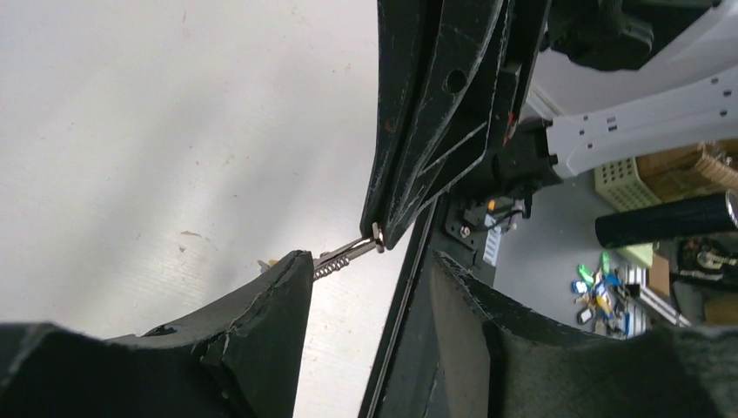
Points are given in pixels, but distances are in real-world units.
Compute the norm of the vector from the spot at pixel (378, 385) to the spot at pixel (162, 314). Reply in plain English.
23.6 centimeters or so.
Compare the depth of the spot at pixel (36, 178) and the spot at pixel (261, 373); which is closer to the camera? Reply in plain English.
The spot at pixel (261, 373), by the look of it.
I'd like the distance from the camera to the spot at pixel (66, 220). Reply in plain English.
Approximately 30.3 centimeters.
